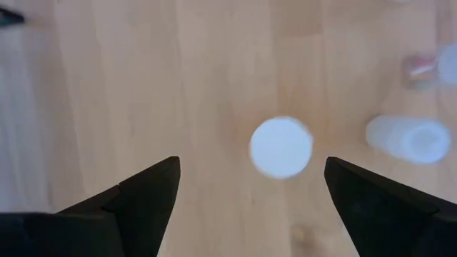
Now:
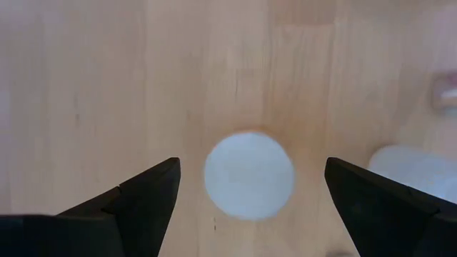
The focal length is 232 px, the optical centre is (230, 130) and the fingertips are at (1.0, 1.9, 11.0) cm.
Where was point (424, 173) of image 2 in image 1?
[406, 132]
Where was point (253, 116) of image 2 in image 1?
[271, 107]
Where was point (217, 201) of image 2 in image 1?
[267, 169]
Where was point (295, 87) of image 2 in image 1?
[301, 82]
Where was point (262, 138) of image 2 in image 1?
[285, 121]
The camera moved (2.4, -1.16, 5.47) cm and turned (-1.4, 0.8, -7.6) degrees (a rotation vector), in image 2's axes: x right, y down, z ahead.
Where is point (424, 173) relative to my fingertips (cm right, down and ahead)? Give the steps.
In image 1: (406, 132)
Lens distortion: small
Without the rotation = (406, 132) rotated by (1.4, -0.8, 7.6) degrees = (399, 149)
Parallax in x = 399 − 424 = -25 px
Pixels from centre = 399 − 230 = 169 px
Depth = (focal length × move right − pixels from centre × move ahead) ÷ parallax = (232 × 2.4 − 169 × 5.47) ÷ (-25) = (556.8 − 924.43) ÷ (-25) = -367.63 ÷ (-25) = 14.7 cm
Right of the camera ≈ 12.5 cm
Down from the camera ≈ 2.7 cm
Offset = (right, down, depth) − fingertips = (12.5, 2.7, 14.7) − (1.0, 1.9, 11.0) = (11.5, 0.8, 3.7) cm
Between the fingers? no
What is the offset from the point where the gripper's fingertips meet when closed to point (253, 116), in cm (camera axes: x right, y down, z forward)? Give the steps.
In image 1: (271, 107)
Lens distortion: small
Without the rotation = (271, 107) rotated by (1.4, -0.8, 7.6) degrees = (271, 107)
Parallax in x = 271 − 253 = 18 px
Pixels from centre = 271 − 230 = 41 px
Depth = (focal length × move right − pixels from centre × move ahead) ÷ parallax = (232 × 2.4 − 41 × 5.47) ÷ 18 = (556.8 − 224.27) ÷ 18 = 332.53 ÷ 18 = 18.5 cm
Right of the camera = (x − centre x) × depth ÷ focal length = (253 − 230) × 18.5 ÷ 232 = 1.8 cm
Down from the camera = (y − centre y) × depth ÷ focal length = (116 − 130) × 18.5 ÷ 232 = -1.1 cm
Offset = (right, down, depth) − fingertips = (1.8, -1.1, 18.5) − (1.0, 1.9, 11.0) = (0.8, -3.0, 7.5) cm
Between the fingers? no
